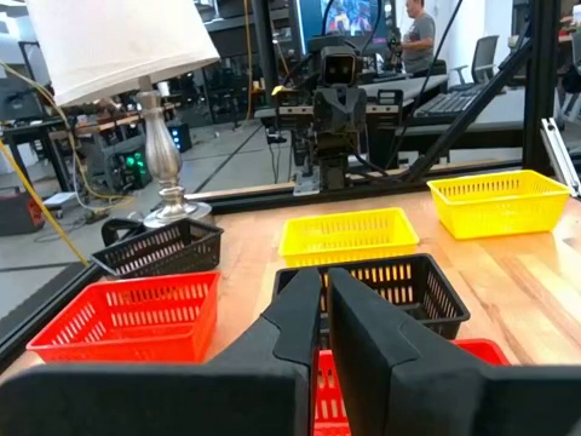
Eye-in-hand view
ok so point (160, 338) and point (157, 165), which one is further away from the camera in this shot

point (157, 165)

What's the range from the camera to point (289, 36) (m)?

~1.009 m

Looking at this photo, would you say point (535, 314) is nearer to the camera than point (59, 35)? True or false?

true

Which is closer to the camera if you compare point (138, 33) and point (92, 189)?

point (138, 33)

